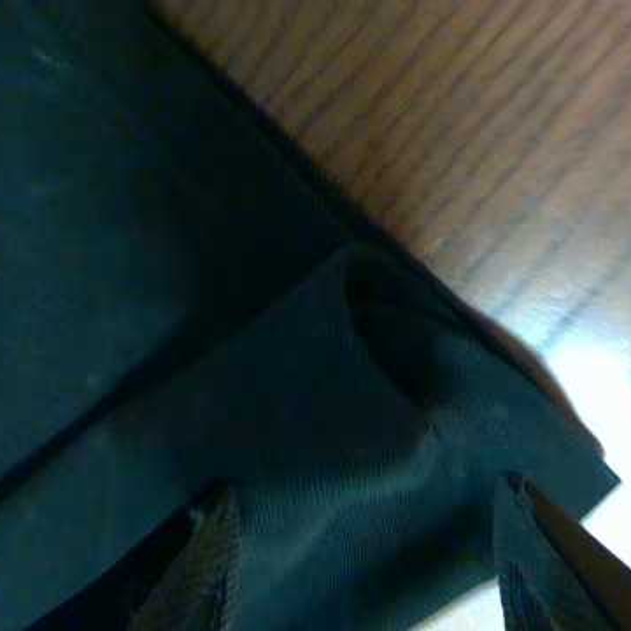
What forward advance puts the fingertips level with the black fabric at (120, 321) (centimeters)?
4.3
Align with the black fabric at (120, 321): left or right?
left
